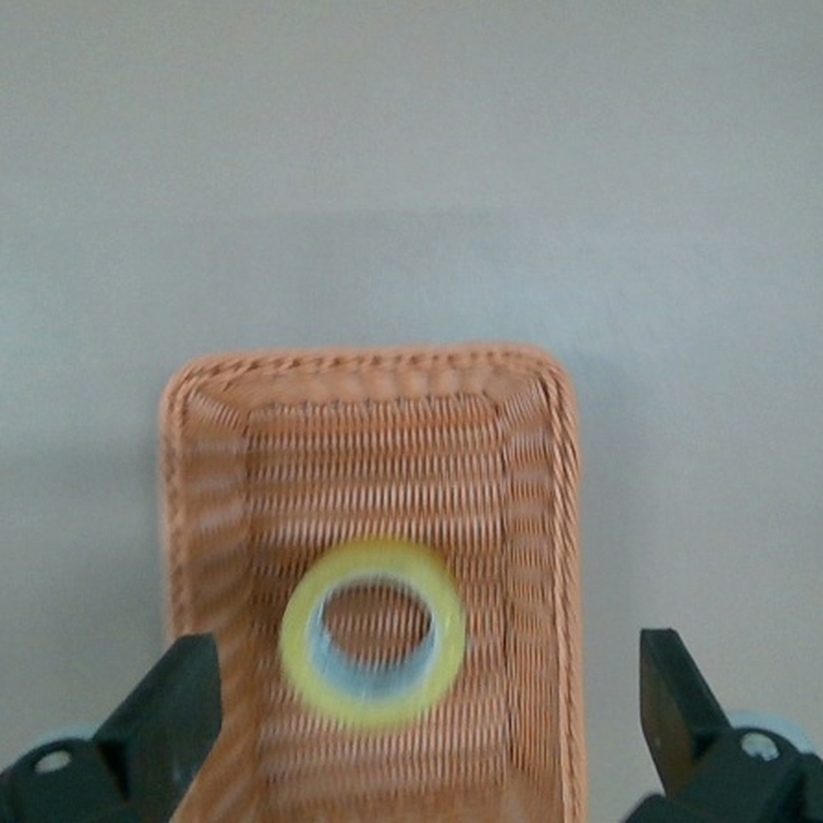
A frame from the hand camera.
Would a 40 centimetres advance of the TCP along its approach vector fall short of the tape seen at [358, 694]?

no

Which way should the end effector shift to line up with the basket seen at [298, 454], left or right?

left

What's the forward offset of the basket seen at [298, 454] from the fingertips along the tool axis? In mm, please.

approximately 308 millimetres

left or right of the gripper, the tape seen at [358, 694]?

left

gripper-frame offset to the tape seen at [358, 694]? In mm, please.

left 60 millimetres, then down 165 millimetres, then forward 260 millimetres

